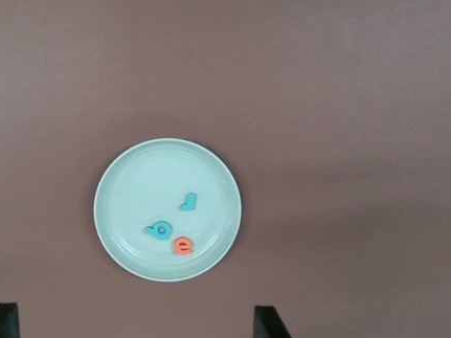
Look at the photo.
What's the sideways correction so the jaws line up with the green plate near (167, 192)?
1.6 cm right

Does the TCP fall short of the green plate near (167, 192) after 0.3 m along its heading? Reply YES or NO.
YES

